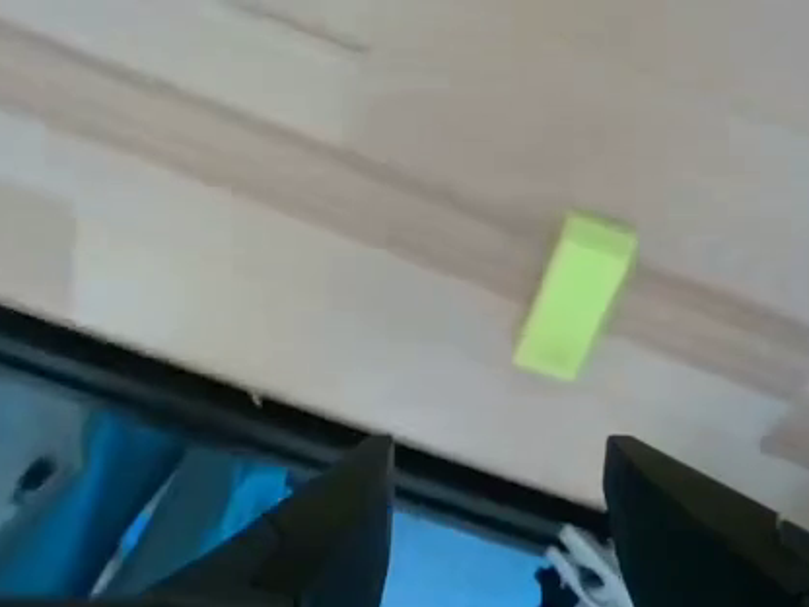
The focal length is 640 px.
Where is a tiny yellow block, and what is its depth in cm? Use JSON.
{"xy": [574, 296], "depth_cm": 18.1}
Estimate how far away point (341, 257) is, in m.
0.19
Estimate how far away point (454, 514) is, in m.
0.24
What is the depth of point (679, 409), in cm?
20.6
